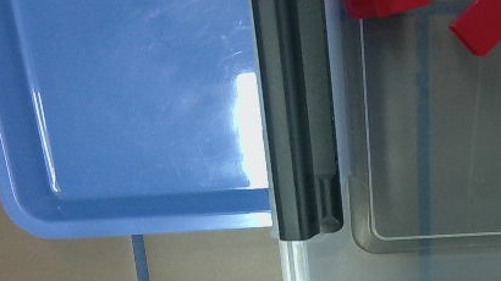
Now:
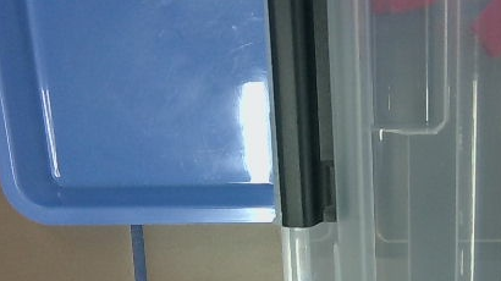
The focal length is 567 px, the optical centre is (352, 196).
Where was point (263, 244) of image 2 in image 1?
[263, 246]
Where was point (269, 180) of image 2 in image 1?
[267, 186]
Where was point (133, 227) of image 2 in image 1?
[134, 237]
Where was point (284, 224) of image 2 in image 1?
[281, 237]
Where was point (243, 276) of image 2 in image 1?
[244, 279]
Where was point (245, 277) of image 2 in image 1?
[246, 280]
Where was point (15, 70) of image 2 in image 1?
[9, 88]
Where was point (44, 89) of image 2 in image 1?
[38, 107]
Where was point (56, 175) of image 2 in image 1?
[56, 189]
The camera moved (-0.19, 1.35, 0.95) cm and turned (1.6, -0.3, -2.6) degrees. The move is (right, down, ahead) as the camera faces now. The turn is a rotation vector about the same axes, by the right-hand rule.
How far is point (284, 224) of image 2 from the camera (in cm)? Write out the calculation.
Same point in image 1: (281, 237)
Lens distortion: small
With the camera's turn undone = (281, 237) rotated by (-1.6, 0.3, 2.6) degrees = (282, 250)
Parallax in y = 250 - 224 = 26 px
Pixels from centre = 250 - 196 = 54 px
Depth = (focal length * move down - pixels from centre * move ahead) / parallax = (567 * 1.35 - 54 * 0.95) / 26 = (765.45 - 51.3) / 26 = 714.15 / 26 = 27.5 cm
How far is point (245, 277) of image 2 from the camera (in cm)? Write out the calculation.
Same point in image 1: (246, 280)
Lens distortion: small
With the camera's turn undone = (246, 280) rotated by (-1.6, 0.3, 2.6) degrees = (245, 291)
Parallax in y = 291 - 277 = 14 px
Pixels from centre = 291 - 196 = 95 px
Depth = (focal length * move down - pixels from centre * move ahead) / parallax = (567 * 1.35 - 95 * 0.95) / 14 = (765.45 - 90.25) / 14 = 675.2 / 14 = 48.2 cm
